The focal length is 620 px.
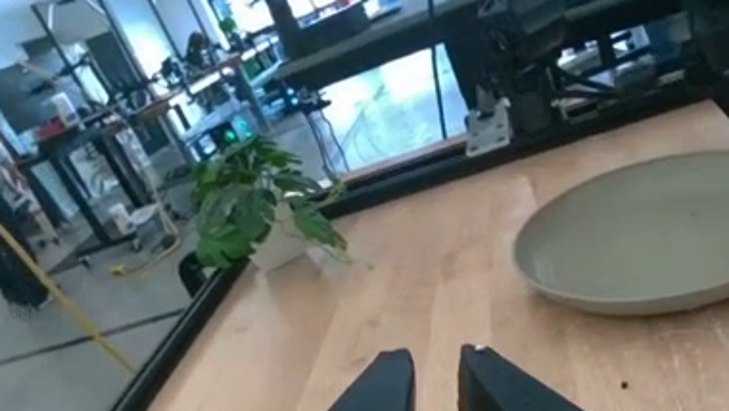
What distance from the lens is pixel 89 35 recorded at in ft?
14.27

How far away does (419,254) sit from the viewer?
1.887 ft

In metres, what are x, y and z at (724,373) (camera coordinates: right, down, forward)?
(0.183, 0.085, 0.306)

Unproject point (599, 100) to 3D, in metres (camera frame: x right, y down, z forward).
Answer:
(0.259, -0.114, 0.691)

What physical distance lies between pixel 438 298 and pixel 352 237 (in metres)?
0.21

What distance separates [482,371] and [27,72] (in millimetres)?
4427

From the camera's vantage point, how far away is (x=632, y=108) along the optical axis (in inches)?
25.82

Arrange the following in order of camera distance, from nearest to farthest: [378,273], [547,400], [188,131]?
[547,400] → [378,273] → [188,131]

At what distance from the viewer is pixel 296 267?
66.8cm

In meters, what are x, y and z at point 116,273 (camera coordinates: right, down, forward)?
(-1.525, 0.421, 3.794)

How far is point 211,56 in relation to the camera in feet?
14.31

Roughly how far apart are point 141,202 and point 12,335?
1.09 metres

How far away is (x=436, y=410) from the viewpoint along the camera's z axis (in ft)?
1.21

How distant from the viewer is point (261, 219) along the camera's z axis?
2.074 feet

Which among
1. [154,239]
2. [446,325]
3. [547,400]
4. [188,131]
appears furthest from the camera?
[188,131]

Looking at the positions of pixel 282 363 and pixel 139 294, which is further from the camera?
pixel 139 294

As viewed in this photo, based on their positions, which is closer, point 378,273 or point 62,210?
point 378,273

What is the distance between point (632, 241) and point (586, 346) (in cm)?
11.2

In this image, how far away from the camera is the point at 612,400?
1.050 ft

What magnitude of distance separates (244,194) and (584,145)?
0.36m

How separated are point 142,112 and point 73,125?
428mm

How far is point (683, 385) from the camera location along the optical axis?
31.0 cm

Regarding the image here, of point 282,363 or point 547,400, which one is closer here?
point 547,400
